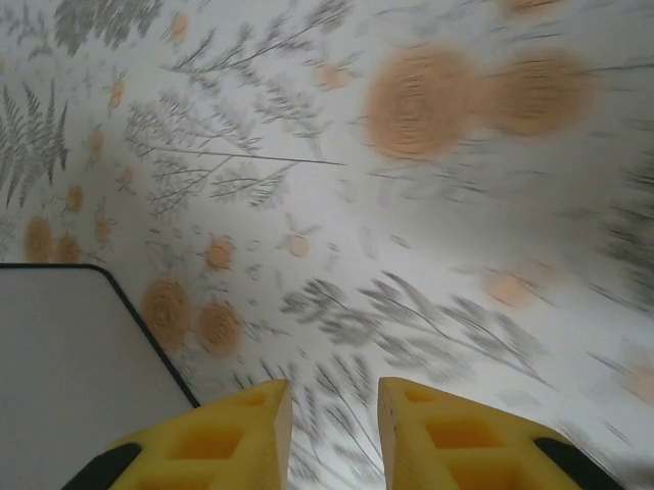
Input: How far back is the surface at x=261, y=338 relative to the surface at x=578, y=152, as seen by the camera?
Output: 61mm.
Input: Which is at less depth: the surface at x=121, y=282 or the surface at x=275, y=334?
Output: The surface at x=275, y=334.
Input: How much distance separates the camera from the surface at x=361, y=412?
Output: 166mm.
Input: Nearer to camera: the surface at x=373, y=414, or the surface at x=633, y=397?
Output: The surface at x=633, y=397.
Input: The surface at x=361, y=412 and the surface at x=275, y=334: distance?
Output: 52mm.
